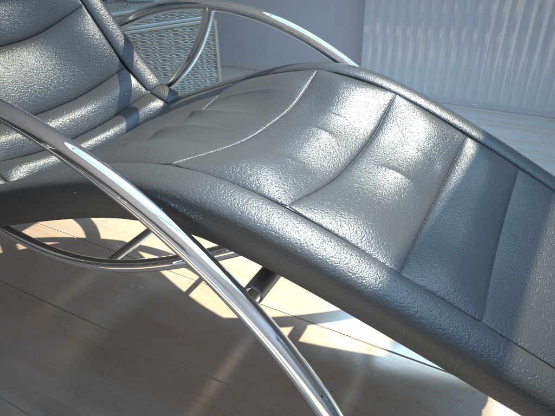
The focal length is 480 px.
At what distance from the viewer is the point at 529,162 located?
104 cm

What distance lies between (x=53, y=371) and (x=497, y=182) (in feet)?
3.42

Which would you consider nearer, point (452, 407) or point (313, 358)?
point (452, 407)

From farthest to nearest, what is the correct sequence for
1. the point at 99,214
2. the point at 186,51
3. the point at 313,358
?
the point at 186,51, the point at 313,358, the point at 99,214

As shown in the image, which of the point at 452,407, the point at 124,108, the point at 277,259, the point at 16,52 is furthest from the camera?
the point at 124,108

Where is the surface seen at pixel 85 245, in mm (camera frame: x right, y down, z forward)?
(-600, 116, 1500)

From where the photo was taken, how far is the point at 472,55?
2.29 metres

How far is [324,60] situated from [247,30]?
0.53m

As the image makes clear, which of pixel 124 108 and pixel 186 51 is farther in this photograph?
pixel 186 51

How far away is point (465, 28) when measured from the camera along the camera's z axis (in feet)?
7.38

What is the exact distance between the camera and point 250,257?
659 millimetres

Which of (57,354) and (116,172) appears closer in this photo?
(116,172)

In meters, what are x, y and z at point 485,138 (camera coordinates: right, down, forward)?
(0.45, -0.15, 1.05)

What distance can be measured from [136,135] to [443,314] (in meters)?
0.83

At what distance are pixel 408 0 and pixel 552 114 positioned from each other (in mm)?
865

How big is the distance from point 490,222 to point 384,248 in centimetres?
28

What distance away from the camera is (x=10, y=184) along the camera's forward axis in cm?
93

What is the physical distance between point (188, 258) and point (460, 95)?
7.04ft

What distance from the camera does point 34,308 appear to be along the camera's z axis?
127cm

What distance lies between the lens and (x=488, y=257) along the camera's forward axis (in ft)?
2.58

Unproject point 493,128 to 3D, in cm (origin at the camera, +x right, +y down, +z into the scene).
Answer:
(98, -36, 218)

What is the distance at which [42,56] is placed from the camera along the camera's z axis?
128 centimetres

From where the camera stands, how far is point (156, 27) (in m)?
2.19
